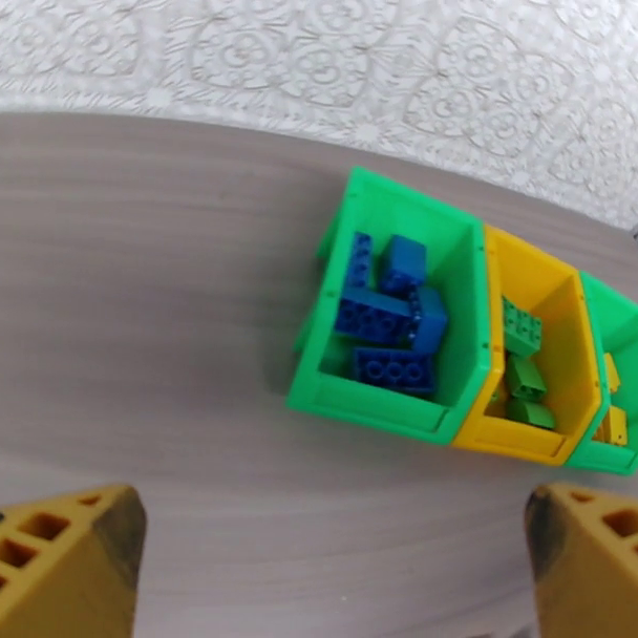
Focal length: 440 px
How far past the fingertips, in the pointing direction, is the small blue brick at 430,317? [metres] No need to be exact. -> 0.22 m
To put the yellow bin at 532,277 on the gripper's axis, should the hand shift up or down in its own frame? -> Down
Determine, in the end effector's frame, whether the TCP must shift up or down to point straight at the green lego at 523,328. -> Down
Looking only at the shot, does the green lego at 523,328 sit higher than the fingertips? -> Yes
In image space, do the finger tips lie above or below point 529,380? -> Below
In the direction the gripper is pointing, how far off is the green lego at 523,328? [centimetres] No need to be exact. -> 24 cm
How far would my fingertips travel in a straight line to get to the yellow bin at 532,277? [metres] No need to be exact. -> 0.36 m
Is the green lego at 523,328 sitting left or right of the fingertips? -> Right
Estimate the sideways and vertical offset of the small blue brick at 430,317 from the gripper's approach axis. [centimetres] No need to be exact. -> 8 cm to the right; 7 cm down
